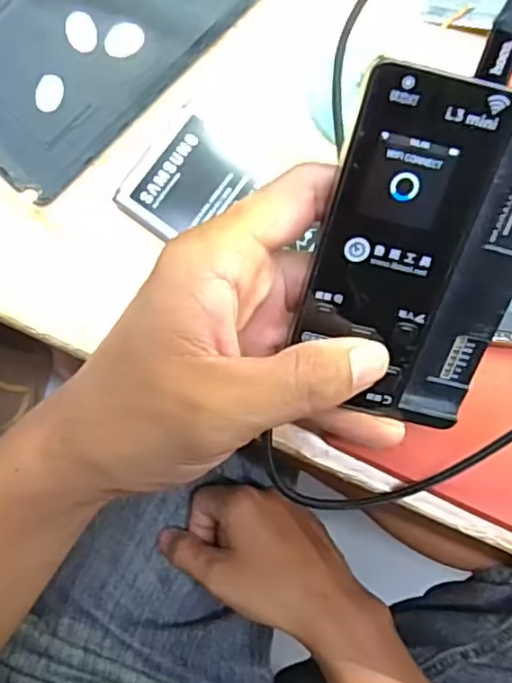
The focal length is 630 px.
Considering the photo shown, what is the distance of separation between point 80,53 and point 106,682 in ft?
1.135

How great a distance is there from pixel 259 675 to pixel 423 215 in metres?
0.352

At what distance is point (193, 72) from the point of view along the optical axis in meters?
0.264

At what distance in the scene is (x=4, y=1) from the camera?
263 millimetres

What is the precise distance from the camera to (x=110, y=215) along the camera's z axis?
0.840ft

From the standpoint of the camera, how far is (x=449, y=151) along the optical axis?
17.9 centimetres

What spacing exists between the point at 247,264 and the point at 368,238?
0.037 meters

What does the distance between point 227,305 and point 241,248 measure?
1.7cm

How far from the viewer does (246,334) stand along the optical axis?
21.4 cm

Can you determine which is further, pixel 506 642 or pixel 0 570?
pixel 506 642

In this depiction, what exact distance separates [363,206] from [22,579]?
7.31 inches

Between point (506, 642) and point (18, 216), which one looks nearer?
point (18, 216)

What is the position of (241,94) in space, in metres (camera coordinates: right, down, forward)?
(-0.006, -0.100, 0.261)

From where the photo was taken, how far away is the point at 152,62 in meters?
0.265

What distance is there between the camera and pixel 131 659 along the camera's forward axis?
0.396 meters

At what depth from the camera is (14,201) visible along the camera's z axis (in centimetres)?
25.3

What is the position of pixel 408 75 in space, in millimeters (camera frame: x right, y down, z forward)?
(40, -70, 170)

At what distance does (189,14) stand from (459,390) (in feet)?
0.619

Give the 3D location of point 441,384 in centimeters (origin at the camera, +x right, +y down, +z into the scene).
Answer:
(6.3, 1.5, 21.6)

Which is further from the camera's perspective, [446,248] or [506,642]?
[506,642]

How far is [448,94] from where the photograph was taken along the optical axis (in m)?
0.172

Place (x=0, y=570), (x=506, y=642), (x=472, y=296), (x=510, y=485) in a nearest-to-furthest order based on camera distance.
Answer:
(x=472, y=296) → (x=0, y=570) → (x=510, y=485) → (x=506, y=642)

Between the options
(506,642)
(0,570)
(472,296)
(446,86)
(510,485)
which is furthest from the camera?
(506,642)
